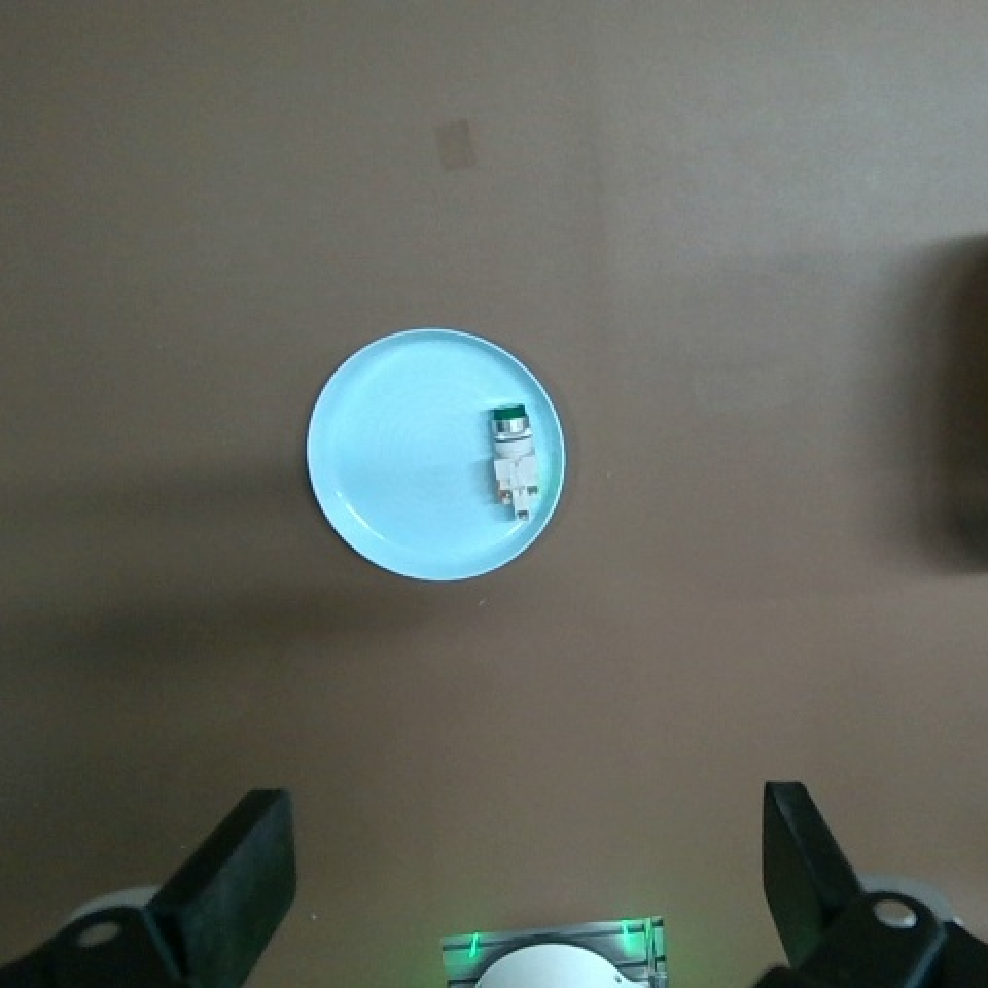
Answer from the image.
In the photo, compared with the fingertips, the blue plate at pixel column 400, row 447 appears higher.
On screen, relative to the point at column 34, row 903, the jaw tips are higher.
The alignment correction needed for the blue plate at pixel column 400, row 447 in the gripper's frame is 12.4 centimeters to the left and 6.5 centimeters up.
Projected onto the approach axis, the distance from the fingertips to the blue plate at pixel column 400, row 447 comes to 42.6 centimeters.
